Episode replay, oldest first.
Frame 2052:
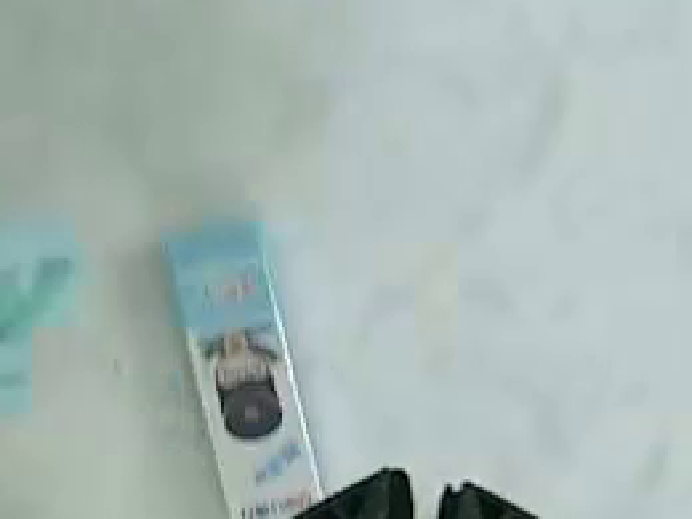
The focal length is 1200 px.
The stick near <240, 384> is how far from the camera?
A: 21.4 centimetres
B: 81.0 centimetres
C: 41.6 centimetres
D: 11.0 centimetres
A
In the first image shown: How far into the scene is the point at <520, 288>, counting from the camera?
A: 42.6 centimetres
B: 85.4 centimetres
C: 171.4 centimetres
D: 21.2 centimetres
D
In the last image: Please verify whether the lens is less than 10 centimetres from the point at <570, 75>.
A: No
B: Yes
A
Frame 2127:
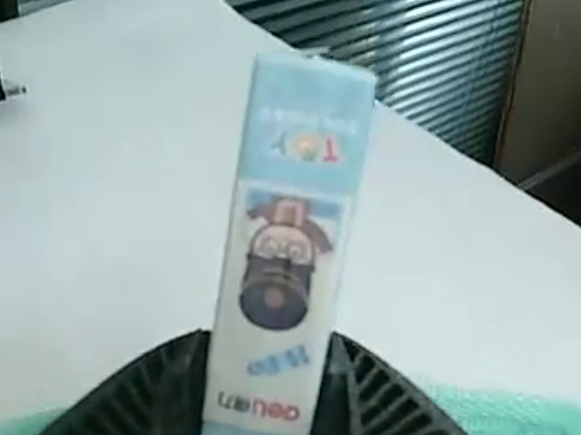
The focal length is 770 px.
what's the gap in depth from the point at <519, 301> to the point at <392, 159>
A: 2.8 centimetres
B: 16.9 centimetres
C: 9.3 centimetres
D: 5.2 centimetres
C
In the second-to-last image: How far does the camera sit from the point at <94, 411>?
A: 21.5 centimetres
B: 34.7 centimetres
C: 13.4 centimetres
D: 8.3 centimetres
A
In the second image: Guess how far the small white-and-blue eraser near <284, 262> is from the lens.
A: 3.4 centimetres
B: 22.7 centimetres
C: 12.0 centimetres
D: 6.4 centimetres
C
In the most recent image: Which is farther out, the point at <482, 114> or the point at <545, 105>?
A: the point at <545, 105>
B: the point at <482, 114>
B
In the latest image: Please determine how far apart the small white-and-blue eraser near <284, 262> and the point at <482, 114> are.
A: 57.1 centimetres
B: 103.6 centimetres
B
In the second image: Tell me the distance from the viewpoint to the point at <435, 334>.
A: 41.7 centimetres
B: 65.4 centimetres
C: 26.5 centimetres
A
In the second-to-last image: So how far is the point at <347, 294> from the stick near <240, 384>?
2.5 centimetres
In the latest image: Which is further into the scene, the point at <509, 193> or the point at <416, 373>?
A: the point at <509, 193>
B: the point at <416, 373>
A
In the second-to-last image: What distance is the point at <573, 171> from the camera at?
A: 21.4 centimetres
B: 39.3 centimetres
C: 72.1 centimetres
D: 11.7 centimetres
A
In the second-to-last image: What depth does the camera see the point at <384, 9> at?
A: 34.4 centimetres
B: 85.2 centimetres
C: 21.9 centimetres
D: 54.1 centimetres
C
